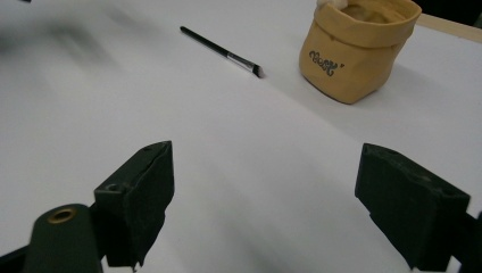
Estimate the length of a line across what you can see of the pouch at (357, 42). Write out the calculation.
Actual size ~ 7.4 cm
Edges: (312, 23), (394, 59)
Apparent size = sqrt((394 - 312)**2 + (59 - 23)**2) = 90 px
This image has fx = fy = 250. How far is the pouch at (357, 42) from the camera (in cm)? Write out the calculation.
Distance = focal length * actual size / apparent size = 250 * 7.4 / 90 = 20.6 cm
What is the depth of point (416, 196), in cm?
6.9
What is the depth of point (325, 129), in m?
0.209
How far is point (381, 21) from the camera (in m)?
0.218
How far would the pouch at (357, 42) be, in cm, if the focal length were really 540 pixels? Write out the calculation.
Distance = focal length * actual size / apparent size = 540 * 7.4 / 90 = 44.4 cm
